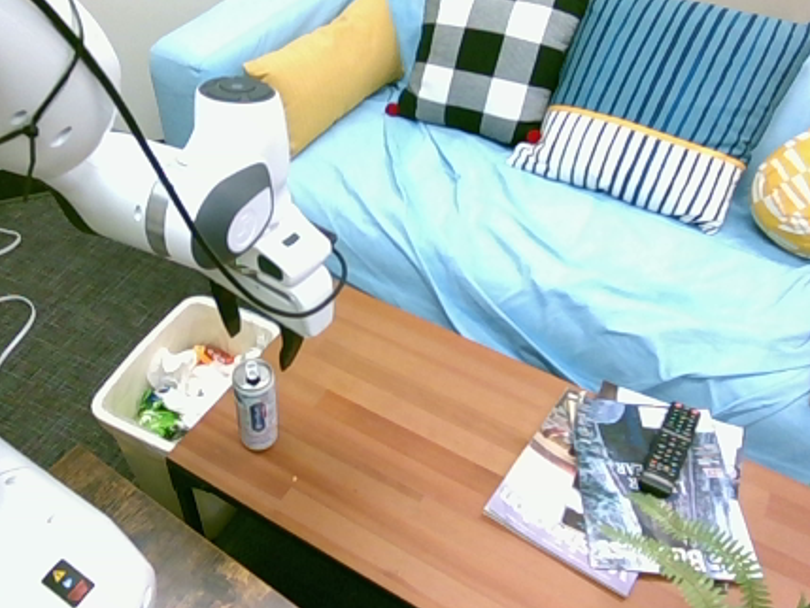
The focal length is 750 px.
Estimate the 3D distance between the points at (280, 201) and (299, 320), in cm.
13.1
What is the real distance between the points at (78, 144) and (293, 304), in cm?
38.7
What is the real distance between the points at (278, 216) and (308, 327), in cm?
12.3
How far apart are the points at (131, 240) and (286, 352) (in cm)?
26.4
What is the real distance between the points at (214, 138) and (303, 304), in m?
0.198
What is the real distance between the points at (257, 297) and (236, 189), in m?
0.213
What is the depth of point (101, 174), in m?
0.637
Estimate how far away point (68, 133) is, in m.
0.405
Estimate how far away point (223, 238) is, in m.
0.624
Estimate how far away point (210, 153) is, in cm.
62.7
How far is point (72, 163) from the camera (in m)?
0.428
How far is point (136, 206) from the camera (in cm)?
63.1
